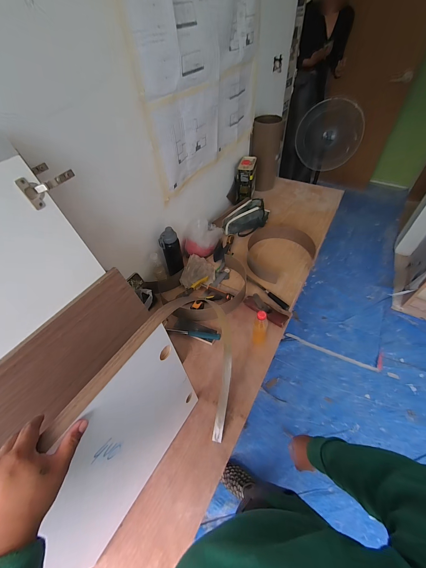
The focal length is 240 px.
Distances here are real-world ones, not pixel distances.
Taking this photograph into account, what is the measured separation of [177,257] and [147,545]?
90.4 centimetres

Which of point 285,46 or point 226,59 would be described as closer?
point 226,59

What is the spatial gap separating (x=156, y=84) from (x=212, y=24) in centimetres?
34.7

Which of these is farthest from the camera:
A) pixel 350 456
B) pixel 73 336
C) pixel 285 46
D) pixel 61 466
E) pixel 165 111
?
pixel 285 46

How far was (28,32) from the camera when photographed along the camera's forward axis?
19.16 inches

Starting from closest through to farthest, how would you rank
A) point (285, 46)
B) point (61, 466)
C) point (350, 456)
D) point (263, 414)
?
point (61, 466) → point (350, 456) → point (263, 414) → point (285, 46)

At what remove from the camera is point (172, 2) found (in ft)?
2.201

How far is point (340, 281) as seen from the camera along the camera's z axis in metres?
1.851

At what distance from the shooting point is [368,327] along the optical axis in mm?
1557

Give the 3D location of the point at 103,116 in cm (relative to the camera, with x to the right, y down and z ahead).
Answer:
(-30.7, -47.1, 67.4)

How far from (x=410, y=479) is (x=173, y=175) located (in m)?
1.018

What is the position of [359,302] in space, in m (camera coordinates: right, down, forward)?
(1.037, 0.132, 1.698)

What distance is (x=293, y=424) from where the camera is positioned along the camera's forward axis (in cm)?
124.9

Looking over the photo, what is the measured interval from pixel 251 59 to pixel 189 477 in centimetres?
166.1

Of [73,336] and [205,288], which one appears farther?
[205,288]

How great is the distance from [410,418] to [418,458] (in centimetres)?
17.7

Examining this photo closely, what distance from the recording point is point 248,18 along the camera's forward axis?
99.7 cm

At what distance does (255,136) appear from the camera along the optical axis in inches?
56.48

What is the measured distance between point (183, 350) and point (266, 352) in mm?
306

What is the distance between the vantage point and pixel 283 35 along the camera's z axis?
4.751ft

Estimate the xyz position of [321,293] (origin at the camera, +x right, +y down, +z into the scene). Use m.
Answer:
(0.833, 0.069, 1.843)

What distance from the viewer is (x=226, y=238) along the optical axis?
1.293m

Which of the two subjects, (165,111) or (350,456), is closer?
(350,456)
